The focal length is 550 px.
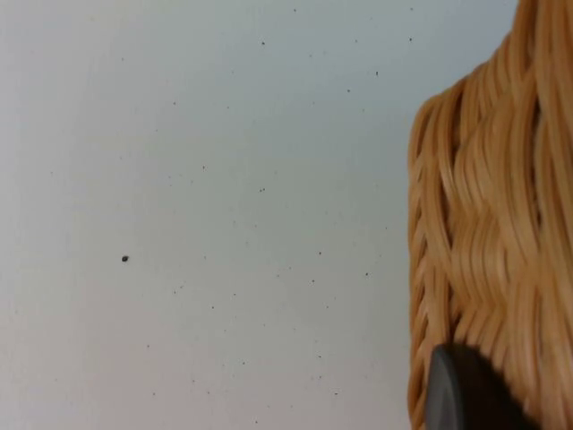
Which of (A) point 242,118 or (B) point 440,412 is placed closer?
(B) point 440,412

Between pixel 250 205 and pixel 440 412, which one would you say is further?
pixel 250 205

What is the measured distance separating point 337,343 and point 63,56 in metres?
0.16

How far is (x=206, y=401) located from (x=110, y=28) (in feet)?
0.51

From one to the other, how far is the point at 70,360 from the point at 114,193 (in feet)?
0.21

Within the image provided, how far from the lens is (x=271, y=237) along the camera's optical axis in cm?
22.7

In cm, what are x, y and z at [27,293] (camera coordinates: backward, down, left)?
(-20.4, 2.5, 9.7)

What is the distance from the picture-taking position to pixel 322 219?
0.23 metres

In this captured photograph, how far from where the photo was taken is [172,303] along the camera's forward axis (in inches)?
8.58

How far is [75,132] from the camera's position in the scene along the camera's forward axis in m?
0.22

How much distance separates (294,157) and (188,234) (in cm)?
5.5

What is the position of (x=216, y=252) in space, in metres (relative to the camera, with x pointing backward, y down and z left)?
(-0.224, 0.011, 0.030)

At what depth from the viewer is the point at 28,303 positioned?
0.20 meters

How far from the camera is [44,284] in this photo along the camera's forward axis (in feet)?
0.68

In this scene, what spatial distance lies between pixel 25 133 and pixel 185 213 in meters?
0.07

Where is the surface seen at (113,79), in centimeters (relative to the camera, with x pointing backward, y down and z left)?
(-22.5, -5.9, 7.2)

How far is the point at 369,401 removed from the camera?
0.22m

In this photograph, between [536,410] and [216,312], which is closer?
[536,410]

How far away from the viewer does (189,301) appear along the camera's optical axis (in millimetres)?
220

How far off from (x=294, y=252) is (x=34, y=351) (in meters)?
0.10

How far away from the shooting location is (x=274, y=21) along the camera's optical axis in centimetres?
24.4
